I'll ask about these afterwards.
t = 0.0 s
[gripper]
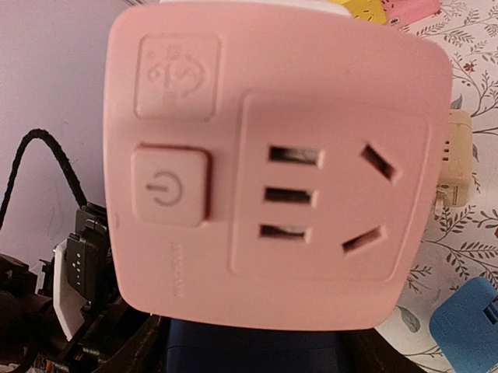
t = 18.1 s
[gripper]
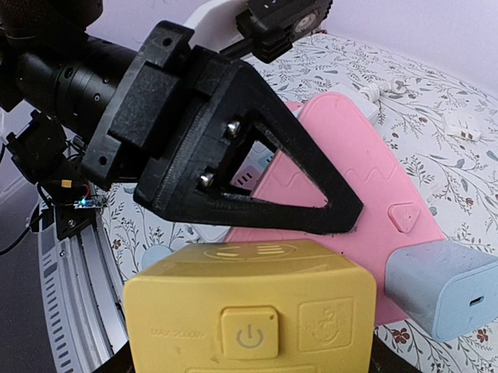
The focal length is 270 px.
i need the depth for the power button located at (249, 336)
0.050 meters

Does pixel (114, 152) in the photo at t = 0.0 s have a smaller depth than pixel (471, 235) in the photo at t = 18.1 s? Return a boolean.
true

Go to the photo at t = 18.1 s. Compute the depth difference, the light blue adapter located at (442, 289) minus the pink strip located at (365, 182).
-0.043 meters

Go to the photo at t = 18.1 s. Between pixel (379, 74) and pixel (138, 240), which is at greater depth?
pixel (379, 74)

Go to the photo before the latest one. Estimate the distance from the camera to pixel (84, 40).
0.585 meters

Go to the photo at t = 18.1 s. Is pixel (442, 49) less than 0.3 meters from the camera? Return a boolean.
false

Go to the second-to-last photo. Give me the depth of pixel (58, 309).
0.120 meters

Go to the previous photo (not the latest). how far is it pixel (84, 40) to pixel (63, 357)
0.797 meters

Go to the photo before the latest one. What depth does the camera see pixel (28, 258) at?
0.530 meters

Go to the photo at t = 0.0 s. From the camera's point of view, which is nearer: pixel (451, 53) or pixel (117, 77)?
pixel (117, 77)

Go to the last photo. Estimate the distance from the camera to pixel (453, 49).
0.419 meters

